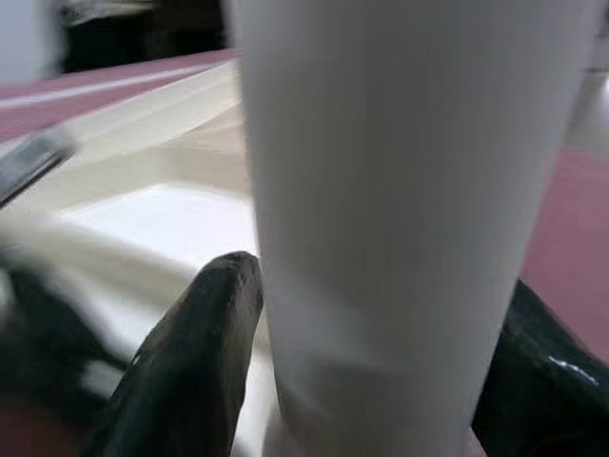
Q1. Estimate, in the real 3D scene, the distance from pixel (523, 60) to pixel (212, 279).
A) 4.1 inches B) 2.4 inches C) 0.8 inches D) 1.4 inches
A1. B

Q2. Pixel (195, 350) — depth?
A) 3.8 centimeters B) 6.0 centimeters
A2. B

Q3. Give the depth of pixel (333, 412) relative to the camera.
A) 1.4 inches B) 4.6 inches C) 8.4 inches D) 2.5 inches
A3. D

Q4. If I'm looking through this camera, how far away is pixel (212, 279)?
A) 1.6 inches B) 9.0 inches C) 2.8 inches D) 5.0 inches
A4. C

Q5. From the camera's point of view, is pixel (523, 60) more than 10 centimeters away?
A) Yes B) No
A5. B

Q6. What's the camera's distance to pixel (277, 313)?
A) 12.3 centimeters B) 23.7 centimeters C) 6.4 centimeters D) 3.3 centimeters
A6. C

